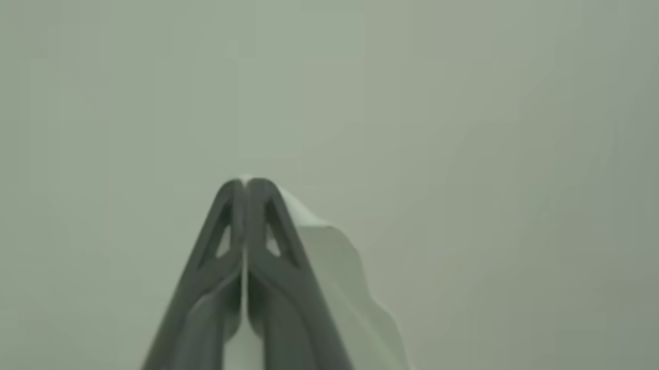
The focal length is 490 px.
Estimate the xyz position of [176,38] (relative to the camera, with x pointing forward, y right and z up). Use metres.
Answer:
(0.344, -0.113, 0.111)

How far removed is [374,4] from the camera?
0.40 metres

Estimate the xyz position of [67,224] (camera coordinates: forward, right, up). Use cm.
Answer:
(31.3, -18.4, -2.8)

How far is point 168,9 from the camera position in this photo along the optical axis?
13.43 inches

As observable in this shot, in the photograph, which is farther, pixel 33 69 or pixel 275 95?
pixel 275 95

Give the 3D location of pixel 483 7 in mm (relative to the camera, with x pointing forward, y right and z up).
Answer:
(435, 129, 152)

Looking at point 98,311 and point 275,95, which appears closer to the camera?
point 98,311

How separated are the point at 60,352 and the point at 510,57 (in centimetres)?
43.1

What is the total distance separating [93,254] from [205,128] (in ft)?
0.41

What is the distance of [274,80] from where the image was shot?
37.6 cm

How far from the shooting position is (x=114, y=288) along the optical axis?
328 millimetres

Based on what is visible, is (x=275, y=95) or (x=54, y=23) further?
(x=275, y=95)

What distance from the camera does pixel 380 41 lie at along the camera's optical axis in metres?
0.41

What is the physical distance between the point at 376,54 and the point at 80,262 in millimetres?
283

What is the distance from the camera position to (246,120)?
0.37m

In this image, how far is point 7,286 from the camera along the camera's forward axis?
0.29 m

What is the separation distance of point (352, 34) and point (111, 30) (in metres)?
0.19

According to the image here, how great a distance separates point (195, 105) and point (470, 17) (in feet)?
0.81

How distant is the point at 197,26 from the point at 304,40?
8.5 centimetres

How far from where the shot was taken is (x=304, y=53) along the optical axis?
383 mm

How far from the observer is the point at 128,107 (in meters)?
0.33
